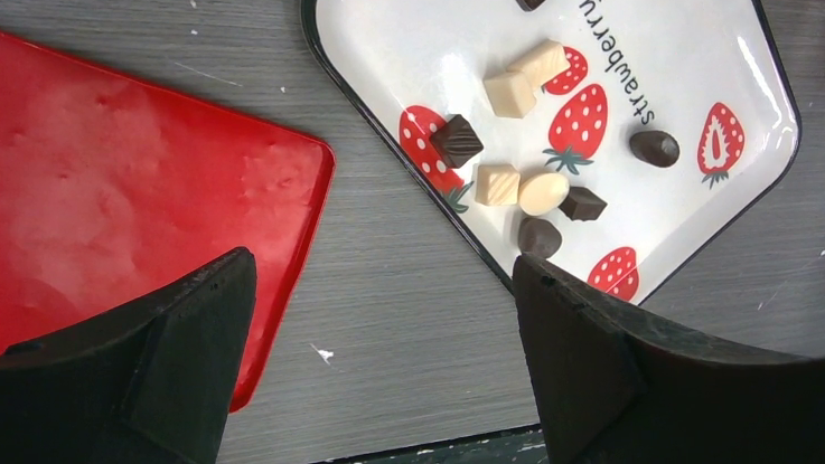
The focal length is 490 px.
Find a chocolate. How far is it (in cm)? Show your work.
Pixel: (455, 141)
Opposite edges: (444, 125), (468, 160)
Size in pixels = sqrt((468 - 444)^2 + (160 - 125)^2) = 42 px
True size: about 2.7 cm
Depth = focal length * true size / size in pixels = 490 * 2.7 / 42 = 31.5 cm
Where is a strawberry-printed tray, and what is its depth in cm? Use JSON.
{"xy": [419, 25], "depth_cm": 29.1}
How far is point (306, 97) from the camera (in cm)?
29.0
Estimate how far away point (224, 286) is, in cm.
12.2
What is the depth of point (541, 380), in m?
0.122
